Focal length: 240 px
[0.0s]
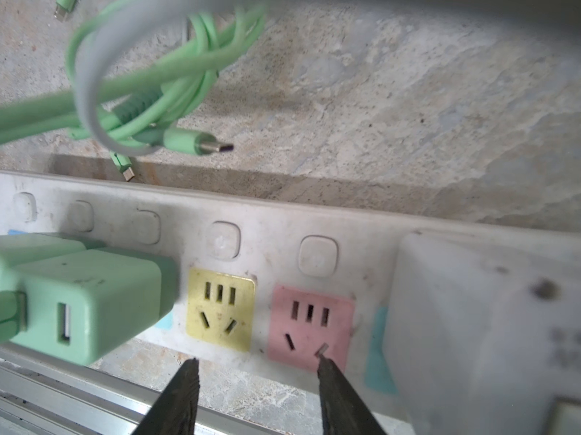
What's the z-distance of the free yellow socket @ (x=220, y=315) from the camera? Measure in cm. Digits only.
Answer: 11.0
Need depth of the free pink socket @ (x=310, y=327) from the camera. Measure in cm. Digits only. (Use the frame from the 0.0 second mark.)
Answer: 10.4
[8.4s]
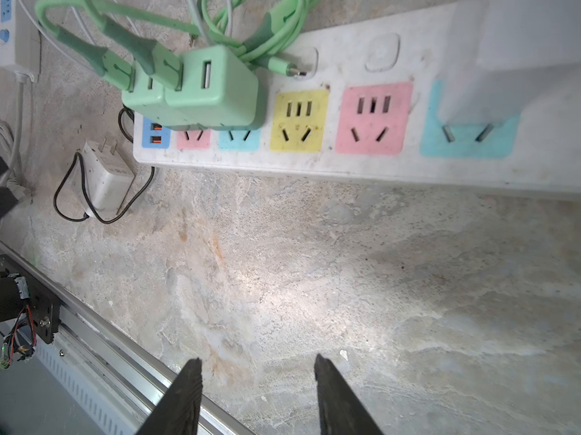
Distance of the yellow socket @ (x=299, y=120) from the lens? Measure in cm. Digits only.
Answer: 15.6
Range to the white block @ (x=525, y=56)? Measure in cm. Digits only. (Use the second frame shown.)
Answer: 7.8
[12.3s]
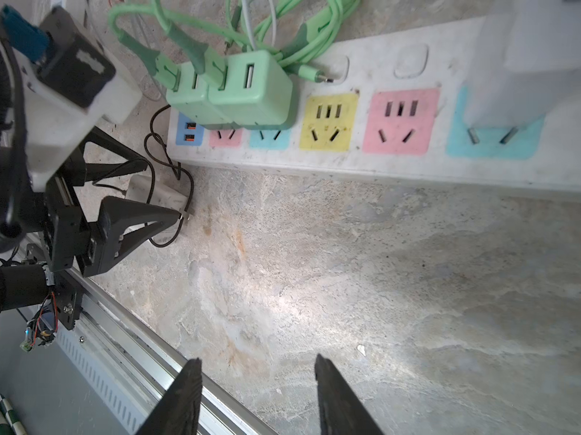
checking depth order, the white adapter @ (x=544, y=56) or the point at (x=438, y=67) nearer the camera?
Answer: white adapter @ (x=544, y=56)
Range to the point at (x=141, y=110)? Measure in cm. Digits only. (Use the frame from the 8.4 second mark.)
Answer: 15.1
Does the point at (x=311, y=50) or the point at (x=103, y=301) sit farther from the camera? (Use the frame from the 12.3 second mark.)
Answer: point at (x=103, y=301)
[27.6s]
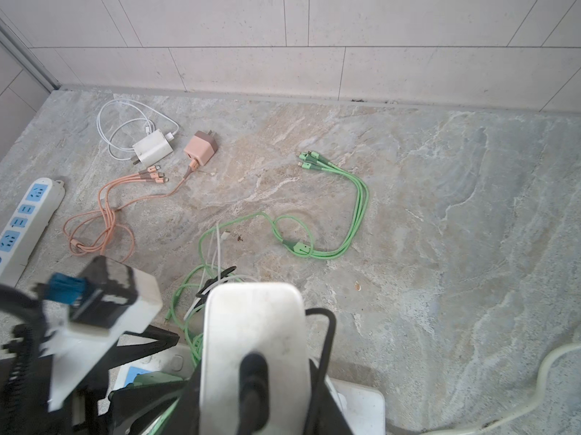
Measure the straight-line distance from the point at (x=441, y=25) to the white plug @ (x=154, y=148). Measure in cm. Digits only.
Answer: 47.0
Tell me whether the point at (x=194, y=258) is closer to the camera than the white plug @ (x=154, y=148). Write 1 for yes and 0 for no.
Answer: 1
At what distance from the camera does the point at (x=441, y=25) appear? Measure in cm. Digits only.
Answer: 38.7
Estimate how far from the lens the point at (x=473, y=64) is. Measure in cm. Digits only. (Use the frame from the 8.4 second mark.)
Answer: 8.6
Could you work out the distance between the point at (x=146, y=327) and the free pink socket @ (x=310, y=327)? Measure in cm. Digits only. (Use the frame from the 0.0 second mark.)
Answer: 6.8
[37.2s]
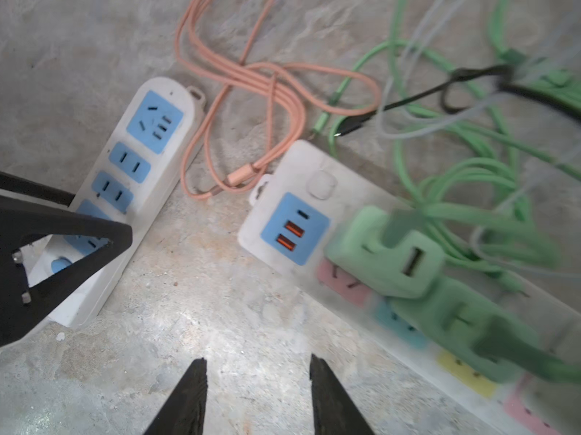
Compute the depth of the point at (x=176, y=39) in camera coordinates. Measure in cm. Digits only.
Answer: 20.6
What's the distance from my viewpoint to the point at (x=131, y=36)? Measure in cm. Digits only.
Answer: 20.8
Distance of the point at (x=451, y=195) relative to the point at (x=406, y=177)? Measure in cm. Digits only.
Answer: 3.3
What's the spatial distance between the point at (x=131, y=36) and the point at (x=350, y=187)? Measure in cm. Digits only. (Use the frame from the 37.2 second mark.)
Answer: 22.5
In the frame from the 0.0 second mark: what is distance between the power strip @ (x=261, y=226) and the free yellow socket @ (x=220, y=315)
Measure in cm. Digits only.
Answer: 4.5
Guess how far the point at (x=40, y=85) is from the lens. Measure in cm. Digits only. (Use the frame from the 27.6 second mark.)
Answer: 58.1
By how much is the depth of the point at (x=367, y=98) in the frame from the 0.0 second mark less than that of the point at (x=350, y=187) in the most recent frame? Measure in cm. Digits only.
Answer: 4.1
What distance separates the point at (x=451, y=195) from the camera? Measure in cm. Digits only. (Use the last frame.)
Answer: 19.3
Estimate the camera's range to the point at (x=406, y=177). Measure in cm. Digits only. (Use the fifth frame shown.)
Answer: 19.2
